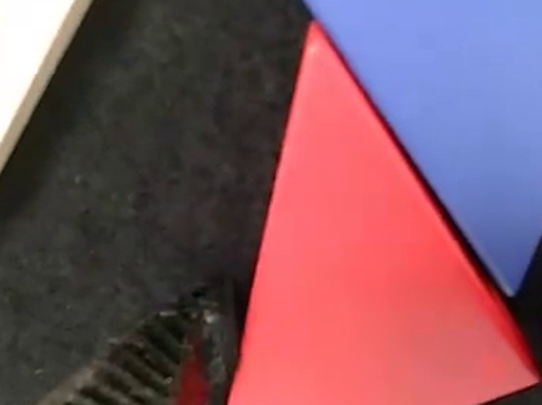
Prompt: Find the depth of the red triangle at pixel (x=367, y=292).
Response: 10.8 centimeters.

Prompt: In this picture, how far from the camera is the surface at (x=28, y=282)?
Response: 12.0 centimeters.

Prompt: How far into the scene is the dark blue triangle at pixel (x=471, y=22), counting from the camera?
Response: 8.3 centimeters.

Prompt: How distant is the red triangle at pixel (x=367, y=292) from the dark blue triangle at pixel (x=471, y=22)?
Response: 4.6 centimeters.

